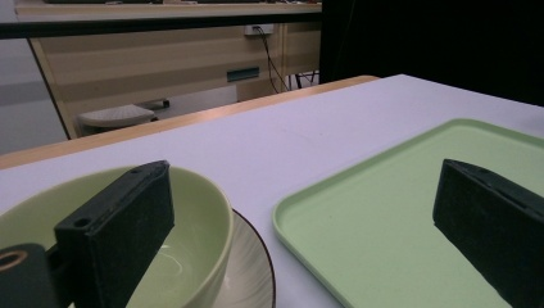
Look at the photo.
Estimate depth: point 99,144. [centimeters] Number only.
40.3
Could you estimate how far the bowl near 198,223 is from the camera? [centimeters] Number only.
18.2
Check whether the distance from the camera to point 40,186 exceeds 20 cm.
Yes.
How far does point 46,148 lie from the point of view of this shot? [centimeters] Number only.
39.5
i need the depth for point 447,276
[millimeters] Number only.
196
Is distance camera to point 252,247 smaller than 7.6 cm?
No.
